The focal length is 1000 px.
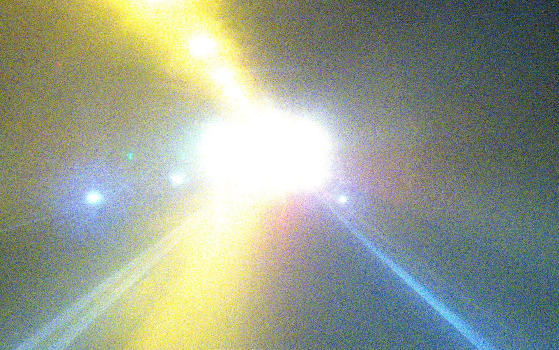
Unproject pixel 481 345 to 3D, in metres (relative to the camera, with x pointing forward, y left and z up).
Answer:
(8.12, -1.66, -1.40)

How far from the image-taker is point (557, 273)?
1132 cm

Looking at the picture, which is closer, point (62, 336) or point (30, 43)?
point (62, 336)

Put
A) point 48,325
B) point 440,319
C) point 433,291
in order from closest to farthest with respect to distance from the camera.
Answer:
point 48,325 < point 440,319 < point 433,291

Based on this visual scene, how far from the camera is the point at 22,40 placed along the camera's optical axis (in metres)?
25.4

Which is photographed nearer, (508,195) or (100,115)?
(508,195)

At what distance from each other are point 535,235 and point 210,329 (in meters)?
5.25

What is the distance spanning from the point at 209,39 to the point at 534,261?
19.4 metres

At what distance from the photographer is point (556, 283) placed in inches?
415

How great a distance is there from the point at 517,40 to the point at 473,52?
3168 millimetres

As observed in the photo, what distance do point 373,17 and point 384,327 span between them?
1759 centimetres

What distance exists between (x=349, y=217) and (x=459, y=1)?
8132 millimetres

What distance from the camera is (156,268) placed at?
1337 centimetres

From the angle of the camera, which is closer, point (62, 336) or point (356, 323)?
point (62, 336)

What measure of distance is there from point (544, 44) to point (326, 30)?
16.6 metres

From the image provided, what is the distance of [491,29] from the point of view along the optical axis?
51.0 feet

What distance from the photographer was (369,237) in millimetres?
18441

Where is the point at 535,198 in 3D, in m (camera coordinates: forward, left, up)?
(13.10, -3.39, -0.35)

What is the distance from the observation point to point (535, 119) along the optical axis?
1373cm

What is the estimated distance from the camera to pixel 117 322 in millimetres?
9316

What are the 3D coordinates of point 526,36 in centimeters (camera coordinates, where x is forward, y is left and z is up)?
(1352, -337, 182)

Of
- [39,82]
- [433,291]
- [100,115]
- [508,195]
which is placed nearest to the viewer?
[433,291]

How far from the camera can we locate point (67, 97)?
31765 mm
